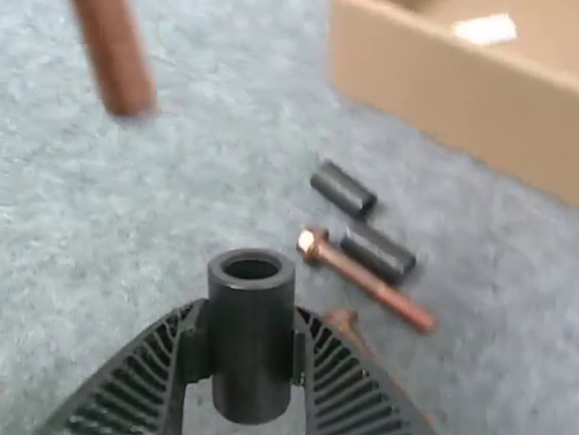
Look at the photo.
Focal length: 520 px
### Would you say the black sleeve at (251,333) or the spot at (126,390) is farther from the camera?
black sleeve at (251,333)

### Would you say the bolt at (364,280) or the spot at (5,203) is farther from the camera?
spot at (5,203)

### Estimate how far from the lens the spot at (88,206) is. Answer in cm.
29.7

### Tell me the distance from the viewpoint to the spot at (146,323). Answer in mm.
254

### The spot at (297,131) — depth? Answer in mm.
325

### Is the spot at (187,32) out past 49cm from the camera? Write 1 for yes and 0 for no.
0

